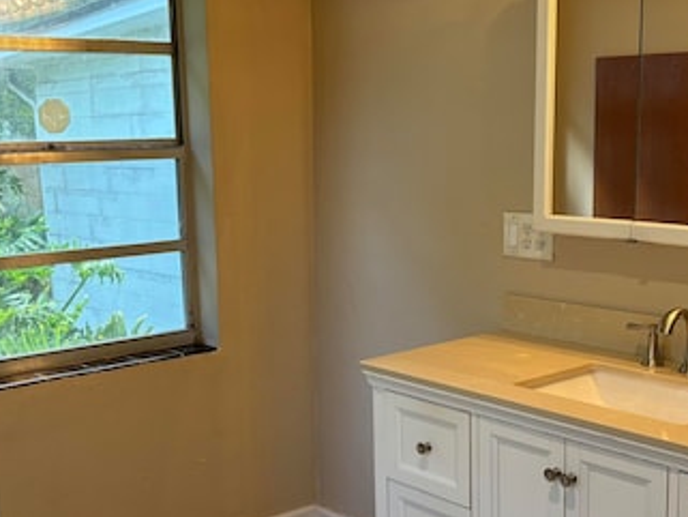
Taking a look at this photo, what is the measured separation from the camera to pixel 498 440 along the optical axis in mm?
2173

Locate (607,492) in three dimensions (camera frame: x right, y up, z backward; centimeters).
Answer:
(52, -46, -198)

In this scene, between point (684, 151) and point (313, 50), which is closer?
point (684, 151)

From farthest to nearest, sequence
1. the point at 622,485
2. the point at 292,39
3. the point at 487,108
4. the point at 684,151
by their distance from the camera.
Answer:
the point at 292,39 → the point at 487,108 → the point at 684,151 → the point at 622,485

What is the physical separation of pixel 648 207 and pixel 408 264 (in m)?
0.89

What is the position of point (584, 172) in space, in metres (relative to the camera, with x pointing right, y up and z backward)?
(0.59, 0.21, -2.52)

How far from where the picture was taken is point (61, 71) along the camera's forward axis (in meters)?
2.91

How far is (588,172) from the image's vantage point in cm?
251

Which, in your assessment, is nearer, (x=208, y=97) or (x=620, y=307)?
(x=620, y=307)

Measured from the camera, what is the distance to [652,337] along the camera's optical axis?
236cm

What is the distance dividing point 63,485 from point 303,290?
1020 millimetres

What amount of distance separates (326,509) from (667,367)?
151 centimetres

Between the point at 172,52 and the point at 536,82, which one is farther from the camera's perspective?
the point at 172,52

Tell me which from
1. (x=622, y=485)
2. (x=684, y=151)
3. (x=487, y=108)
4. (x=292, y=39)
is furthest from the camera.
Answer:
(x=292, y=39)

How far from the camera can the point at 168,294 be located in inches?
127

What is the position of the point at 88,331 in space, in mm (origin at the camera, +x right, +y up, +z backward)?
(-779, -223, -3047)

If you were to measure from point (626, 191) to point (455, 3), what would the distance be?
78 cm

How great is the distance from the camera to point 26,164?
112 inches

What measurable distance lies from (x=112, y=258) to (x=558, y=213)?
1.34 m

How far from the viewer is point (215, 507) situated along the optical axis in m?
3.28

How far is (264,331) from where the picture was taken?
3331mm

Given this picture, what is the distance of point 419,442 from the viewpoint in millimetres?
2357

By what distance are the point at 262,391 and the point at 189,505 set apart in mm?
440
